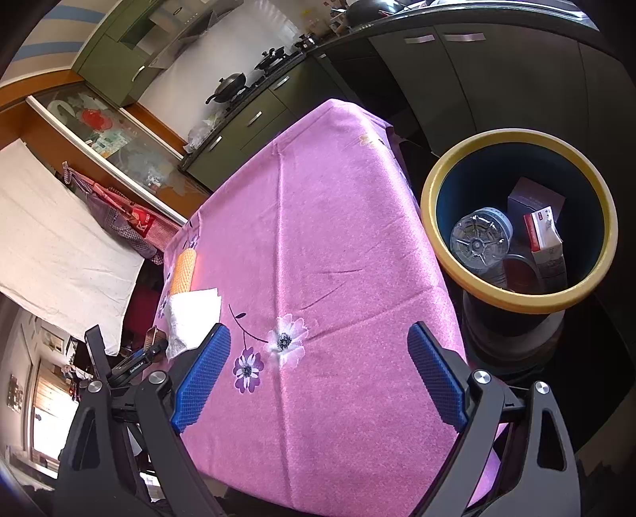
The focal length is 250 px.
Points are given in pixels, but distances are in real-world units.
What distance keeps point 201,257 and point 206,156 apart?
149.4 cm

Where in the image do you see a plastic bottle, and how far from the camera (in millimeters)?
(479, 238), 200 millimeters

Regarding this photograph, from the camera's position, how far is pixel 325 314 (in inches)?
7.80

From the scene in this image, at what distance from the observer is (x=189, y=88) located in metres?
1.54

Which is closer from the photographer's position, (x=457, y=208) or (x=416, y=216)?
(x=416, y=216)

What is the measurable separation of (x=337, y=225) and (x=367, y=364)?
0.14 metres

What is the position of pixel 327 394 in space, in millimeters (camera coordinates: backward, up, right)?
(-160, -95, 8)

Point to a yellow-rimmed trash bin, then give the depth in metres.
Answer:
(433, 186), 0.243 metres

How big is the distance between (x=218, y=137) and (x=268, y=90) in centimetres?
49.0

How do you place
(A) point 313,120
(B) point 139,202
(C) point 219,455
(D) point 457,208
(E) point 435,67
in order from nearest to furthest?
(C) point 219,455
(D) point 457,208
(A) point 313,120
(E) point 435,67
(B) point 139,202

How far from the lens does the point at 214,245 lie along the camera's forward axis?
432mm

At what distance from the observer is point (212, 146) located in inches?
60.99

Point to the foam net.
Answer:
(184, 270)

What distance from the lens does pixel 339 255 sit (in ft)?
0.73

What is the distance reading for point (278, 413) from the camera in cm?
17.4

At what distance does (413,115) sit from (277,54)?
123.9 cm

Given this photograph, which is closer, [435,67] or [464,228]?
[464,228]

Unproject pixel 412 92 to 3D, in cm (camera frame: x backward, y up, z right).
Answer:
(-74.7, 67.0, 37.9)

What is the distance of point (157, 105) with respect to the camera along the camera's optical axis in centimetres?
153.8

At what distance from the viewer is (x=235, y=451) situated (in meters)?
0.17
